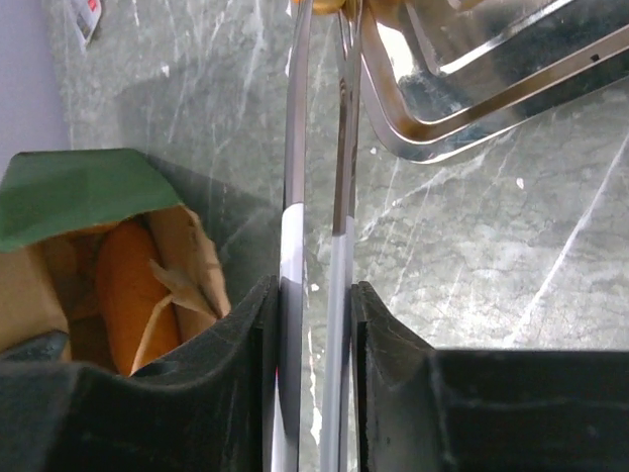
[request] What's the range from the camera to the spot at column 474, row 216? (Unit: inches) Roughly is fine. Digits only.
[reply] 9
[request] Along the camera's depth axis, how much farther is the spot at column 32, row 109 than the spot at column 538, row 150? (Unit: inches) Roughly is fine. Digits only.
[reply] 18
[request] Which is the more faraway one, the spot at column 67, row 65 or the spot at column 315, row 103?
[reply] spot at column 67, row 65
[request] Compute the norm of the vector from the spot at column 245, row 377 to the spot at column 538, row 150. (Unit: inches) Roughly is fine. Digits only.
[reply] 7
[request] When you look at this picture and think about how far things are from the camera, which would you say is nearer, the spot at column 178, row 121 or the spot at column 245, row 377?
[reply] spot at column 245, row 377
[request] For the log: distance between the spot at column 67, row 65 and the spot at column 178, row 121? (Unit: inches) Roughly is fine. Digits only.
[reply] 11
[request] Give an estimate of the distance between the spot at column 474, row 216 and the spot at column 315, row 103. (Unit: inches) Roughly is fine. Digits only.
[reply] 5
